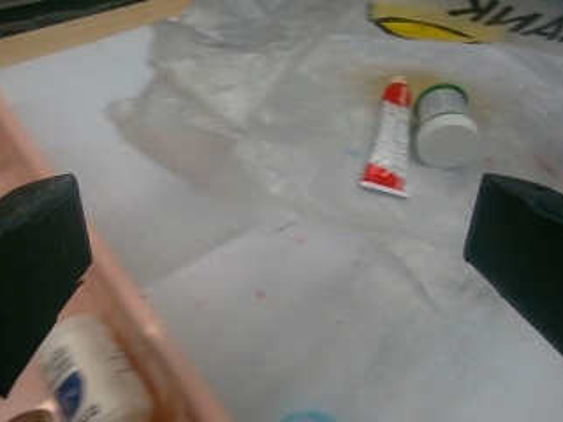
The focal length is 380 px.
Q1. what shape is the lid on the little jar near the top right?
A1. the lid is round.

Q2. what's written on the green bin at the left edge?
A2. the bin at the left edge is actually pinkish-orange, not green, and no writing can be made out on it.

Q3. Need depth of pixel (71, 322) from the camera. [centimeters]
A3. 15.6

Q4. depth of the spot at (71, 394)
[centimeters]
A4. 13.9

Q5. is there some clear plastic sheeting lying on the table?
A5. yes, there's a crumpled see-through plastic sheet on it.

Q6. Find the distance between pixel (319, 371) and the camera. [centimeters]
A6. 18.6

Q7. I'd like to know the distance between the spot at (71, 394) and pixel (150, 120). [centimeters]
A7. 20.9

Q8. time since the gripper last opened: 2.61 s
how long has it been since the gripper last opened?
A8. 2.61 s

